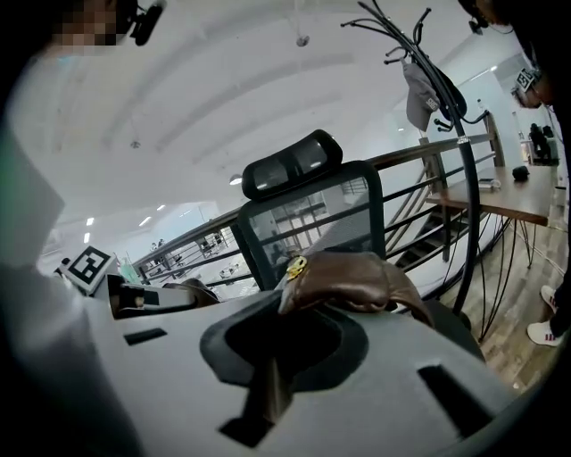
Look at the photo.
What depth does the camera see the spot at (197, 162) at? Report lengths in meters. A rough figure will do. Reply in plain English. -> Close to 3.7 m.
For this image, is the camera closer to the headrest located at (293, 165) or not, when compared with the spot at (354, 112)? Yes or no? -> yes
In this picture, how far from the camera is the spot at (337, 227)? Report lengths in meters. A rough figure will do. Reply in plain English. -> About 0.4 m from the camera.
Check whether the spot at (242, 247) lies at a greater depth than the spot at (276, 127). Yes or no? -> no
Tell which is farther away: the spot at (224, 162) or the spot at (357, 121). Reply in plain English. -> The spot at (224, 162) is the farther one.
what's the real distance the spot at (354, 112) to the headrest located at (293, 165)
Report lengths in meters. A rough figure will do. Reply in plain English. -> Roughly 4.2 m in a straight line.
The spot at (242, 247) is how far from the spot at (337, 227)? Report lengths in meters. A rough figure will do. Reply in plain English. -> Around 0.6 m.
